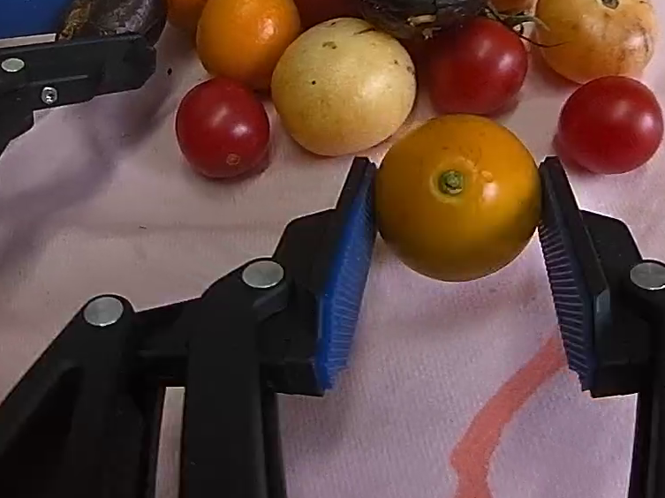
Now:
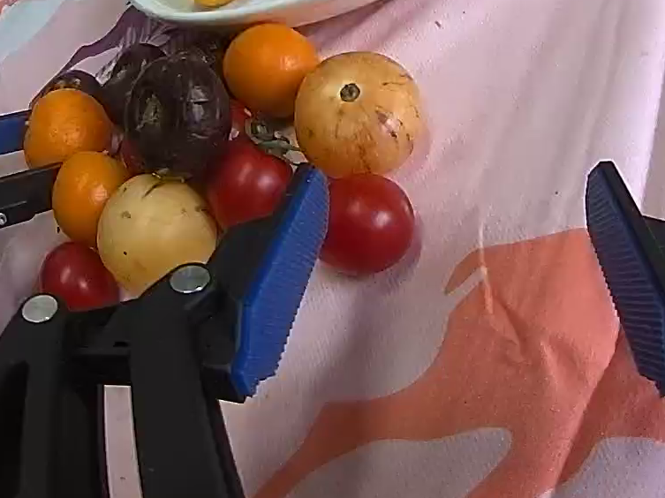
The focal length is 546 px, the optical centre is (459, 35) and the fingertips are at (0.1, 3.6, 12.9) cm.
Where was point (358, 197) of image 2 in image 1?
[623, 97]
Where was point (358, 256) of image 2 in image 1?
[607, 155]
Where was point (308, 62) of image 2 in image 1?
out of view
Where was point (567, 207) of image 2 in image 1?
out of view
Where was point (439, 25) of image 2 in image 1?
out of view
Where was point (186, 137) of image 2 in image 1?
out of view
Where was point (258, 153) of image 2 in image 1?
[504, 32]
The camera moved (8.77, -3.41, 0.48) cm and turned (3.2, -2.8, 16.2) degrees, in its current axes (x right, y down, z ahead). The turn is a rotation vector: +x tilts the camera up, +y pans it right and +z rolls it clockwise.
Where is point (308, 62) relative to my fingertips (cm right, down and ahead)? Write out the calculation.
Match in image 1: out of view, so can't triangulate
Estimated depth ~ 19.3 cm
Right of the camera ~ -5.5 cm
Down from the camera ~ 1.0 cm
From the fingertips = (right, down, depth) - fingertips = (-5.5, 1.0, 19.3) - (0.1, 3.6, 12.9) = (-5.6, -2.6, 6.4) cm
If I closed now, would that point be between the fingertips? no
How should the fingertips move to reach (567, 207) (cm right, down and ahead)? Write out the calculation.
Match in image 1: out of view, so can't triangulate
Estimated depth ~ 14.5 cm
Right of the camera ~ 3.0 cm
Down from the camera ~ 4.8 cm
From the fingertips = (right, down, depth) - fingertips = (3.0, 4.8, 14.5) - (0.1, 3.6, 12.9) = (2.9, 1.2, 1.6) cm
If I closed now, would that point be between the fingertips? maybe
